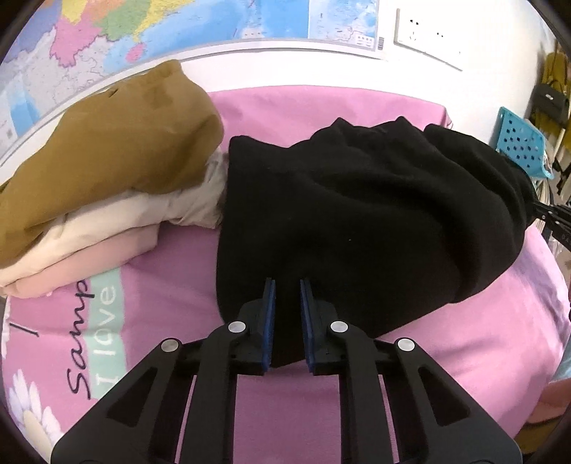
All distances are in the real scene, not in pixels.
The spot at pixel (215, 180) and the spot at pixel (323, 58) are 11.5 inches apart.
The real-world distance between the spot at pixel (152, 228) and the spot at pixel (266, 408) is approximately 6.5 inches.
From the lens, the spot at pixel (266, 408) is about 4.1 inches away.
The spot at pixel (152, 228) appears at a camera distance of 6.6 inches.
